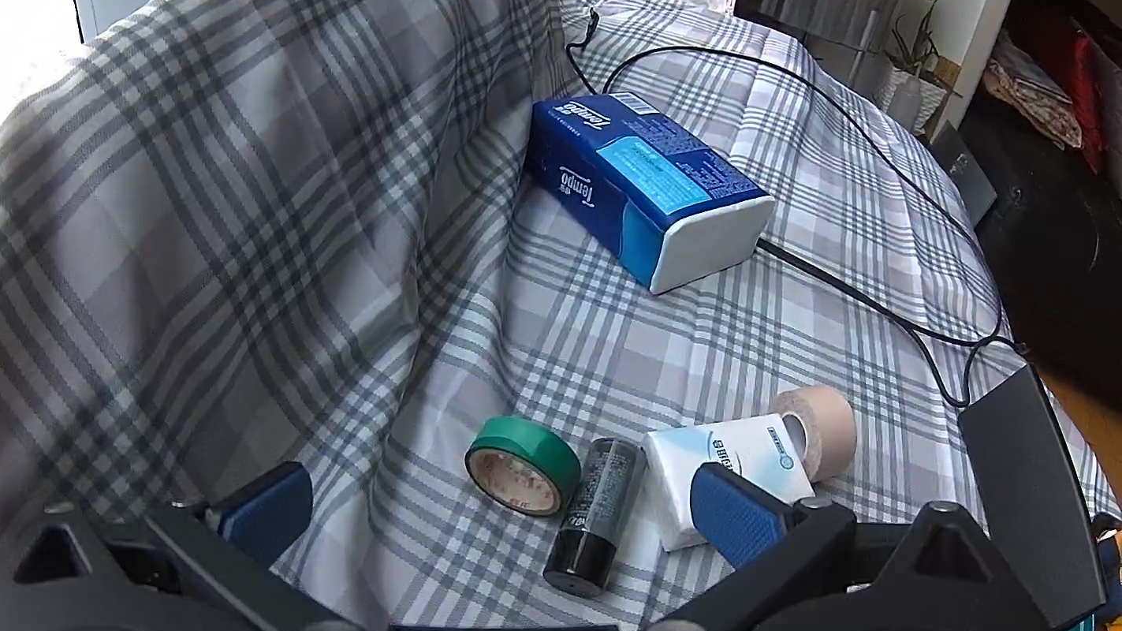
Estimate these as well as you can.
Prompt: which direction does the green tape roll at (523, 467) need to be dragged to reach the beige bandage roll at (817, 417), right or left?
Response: Right.

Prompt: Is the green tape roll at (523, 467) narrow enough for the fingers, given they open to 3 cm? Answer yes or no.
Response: No.

